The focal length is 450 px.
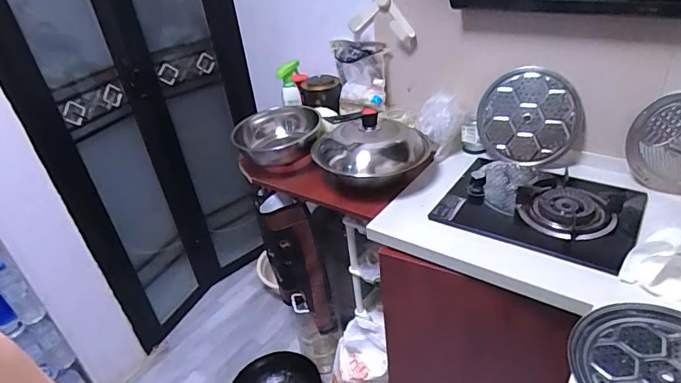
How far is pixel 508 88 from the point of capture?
1190 millimetres

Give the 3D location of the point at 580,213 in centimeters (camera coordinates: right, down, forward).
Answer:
(53.3, 5.0, 97.4)

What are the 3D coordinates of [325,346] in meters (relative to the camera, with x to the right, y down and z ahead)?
(-0.050, 0.532, 1.551)

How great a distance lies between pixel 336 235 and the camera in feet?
5.022

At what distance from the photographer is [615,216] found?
98.8 cm

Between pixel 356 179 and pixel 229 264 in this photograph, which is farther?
pixel 229 264

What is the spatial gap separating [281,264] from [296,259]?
119 millimetres

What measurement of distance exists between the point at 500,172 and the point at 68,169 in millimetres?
1207

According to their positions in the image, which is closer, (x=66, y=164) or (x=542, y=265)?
(x=542, y=265)

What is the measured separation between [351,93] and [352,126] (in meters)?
0.296

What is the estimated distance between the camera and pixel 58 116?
4.105 feet

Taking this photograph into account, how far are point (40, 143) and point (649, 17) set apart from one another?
1496mm

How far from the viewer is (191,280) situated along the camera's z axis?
1.814 m

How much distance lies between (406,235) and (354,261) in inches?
13.99

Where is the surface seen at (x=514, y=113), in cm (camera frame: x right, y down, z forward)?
(46.9, -21.1, 119.4)

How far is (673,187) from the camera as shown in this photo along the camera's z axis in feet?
3.424

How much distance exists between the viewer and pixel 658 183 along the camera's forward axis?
41.73 inches

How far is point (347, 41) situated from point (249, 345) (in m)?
1.145

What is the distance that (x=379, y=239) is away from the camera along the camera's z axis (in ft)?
3.458

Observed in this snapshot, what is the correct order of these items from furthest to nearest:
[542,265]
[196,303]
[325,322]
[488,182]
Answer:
[196,303] → [325,322] → [488,182] → [542,265]

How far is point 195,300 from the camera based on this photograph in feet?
6.141

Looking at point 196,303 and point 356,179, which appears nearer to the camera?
point 356,179

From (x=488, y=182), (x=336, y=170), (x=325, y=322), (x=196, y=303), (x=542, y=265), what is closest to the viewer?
(x=542, y=265)
